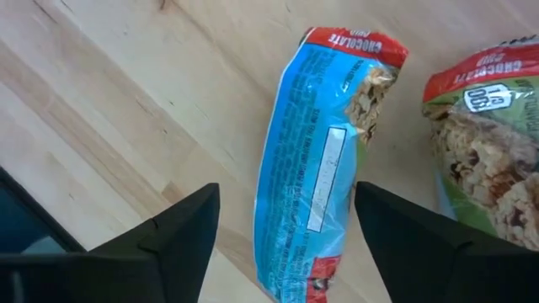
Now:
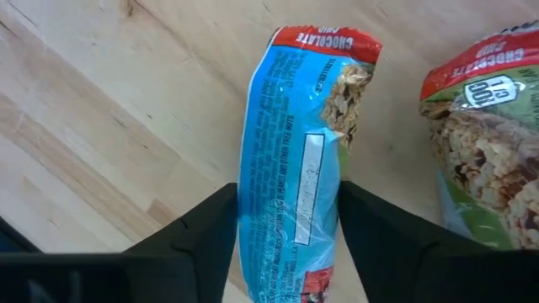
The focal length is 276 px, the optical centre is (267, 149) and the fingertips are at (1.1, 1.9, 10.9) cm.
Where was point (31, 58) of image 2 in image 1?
[67, 43]
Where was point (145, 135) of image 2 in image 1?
[165, 121]
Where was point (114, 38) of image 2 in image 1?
[145, 29]
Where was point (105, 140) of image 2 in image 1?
[128, 123]
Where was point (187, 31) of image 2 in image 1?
[213, 27]
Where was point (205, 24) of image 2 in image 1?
[231, 21]
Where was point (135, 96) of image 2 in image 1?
[159, 83]
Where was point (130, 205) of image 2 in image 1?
[146, 186]
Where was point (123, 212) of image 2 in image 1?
[138, 192]
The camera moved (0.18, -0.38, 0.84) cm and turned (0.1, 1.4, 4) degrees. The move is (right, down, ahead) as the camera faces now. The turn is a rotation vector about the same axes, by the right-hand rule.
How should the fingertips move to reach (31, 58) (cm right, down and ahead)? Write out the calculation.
In image 1: (67, 43)
Lens distortion: small
Corrected for the turn = (67, 43) rotated by (-0.1, -1.4, -4) degrees = (50, 56)
Parallax in x = 50 - 31 = 19 px
Pixels from centre = 50 - 267 = -217 px
Depth = (focal length · move right - pixels from centre · move ahead) / parallax = (276 · 0.18 - (-217) · 0.84) / 19 = (49.68 - (-182.28)) / 19 = 231.96 / 19 = 12.2 cm
Right of the camera ≈ -10.6 cm
Down from the camera ≈ -4.1 cm
Offset = (right, down, depth) - fingertips = (-10.6, -4.1, 12.2) - (1.1, 1.9, 10.9) = (-11.7, -6.0, 1.3) cm
Would the fingertips close on that exact spot? no
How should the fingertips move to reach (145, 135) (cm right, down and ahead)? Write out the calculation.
In image 1: (165, 121)
Lens distortion: small
Corrected for the turn = (165, 121) rotated by (-0.1, -1.4, -4) degrees = (156, 129)
Parallax in x = 156 - 145 = 11 px
Pixels from centre = 156 - 267 = -111 px
Depth = (focal length · move right - pixels from centre · move ahead) / parallax = (276 · 0.18 - (-111) · 0.84) / 11 = (49.68 - (-93.24)) / 11 = 142.92 / 11 = 13.0 cm
Right of the camera = (x - centre x) · depth / focal length = (145 - 267) · 13.0 / 276 = -5.7 cm
Down from the camera = (y - centre y) · depth / focal length = (135 - 149) · 13.0 / 276 = -0.7 cm
Offset = (right, down, depth) - fingertips = (-5.7, -0.7, 13.0) - (1.1, 1.9, 10.9) = (-6.8, -2.6, 2.1) cm
Would the fingertips close on that exact spot? no
